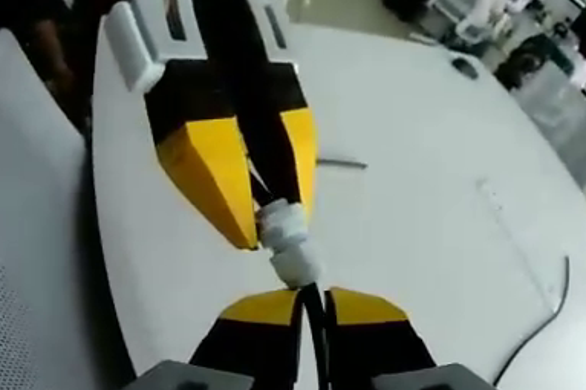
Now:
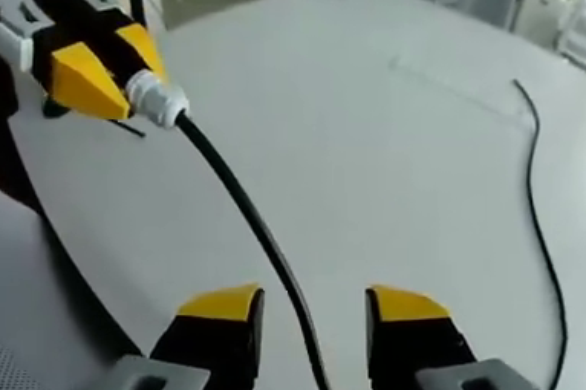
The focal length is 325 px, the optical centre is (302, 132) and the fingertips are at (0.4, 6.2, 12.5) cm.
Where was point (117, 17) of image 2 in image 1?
[288, 81]
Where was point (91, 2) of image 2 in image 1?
[265, 40]
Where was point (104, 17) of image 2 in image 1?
[273, 71]
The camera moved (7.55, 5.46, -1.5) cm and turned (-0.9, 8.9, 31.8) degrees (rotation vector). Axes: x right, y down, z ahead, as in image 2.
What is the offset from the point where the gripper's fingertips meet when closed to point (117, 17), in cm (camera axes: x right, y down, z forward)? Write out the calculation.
In image 1: (288, 81)
Lens distortion: too large to triangulate
Depth by eye ~ 16.1 cm
Right of the camera ~ -11.0 cm
Down from the camera ~ -6.8 cm
From the fingertips = (right, down, depth) - fingertips = (-11.0, -6.8, 16.1) - (0.4, 6.2, 12.5) = (-11.4, -13.0, 3.6) cm
Would closing now pinch that exact spot? no
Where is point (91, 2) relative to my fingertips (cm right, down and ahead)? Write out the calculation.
In image 1: (265, 40)
Lens distortion: too large to triangulate
Depth by eye ~ 15.6 cm
Right of the camera ~ -13.0 cm
Down from the camera ~ -8.0 cm
From the fingertips = (right, down, depth) - fingertips = (-13.0, -8.0, 15.6) - (0.4, 6.2, 12.5) = (-13.4, -14.2, 3.1) cm
Would closing now pinch that exact spot? no
